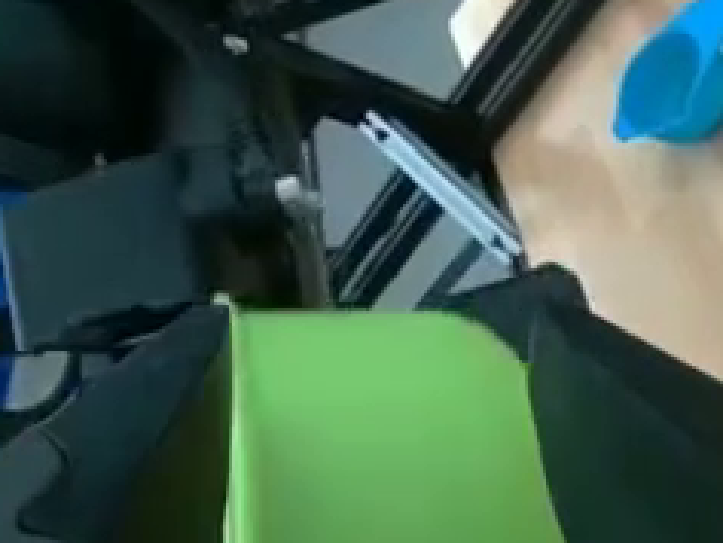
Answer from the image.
For my depth test, please say which of point (x=120, y=343) and the green cup at (x=367, y=504) is the farther object. Answer: Point (x=120, y=343)
For my depth test, please say which of point (x=93, y=248) and point (x=7, y=117) is the farther object. Answer: Point (x=7, y=117)
For my depth test, please say which of point (x=547, y=65) and point (x=608, y=456) is the farther object. Answer: Point (x=547, y=65)
For my depth test, please say which of point (x=633, y=163) and point (x=297, y=456) is the farther object. Answer: Point (x=633, y=163)
For the log: distance between point (x=608, y=456) and point (x=120, y=343)? Answer: 14.8 centimeters
